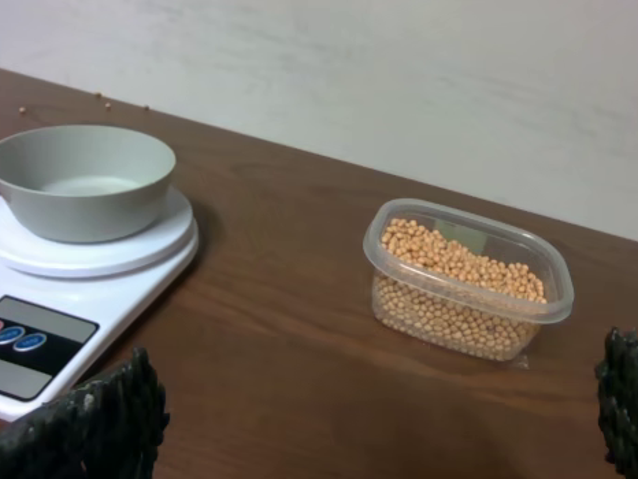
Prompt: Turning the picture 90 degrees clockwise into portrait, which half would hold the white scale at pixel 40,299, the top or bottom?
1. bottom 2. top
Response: 2

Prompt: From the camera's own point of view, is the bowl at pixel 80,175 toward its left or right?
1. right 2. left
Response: 2

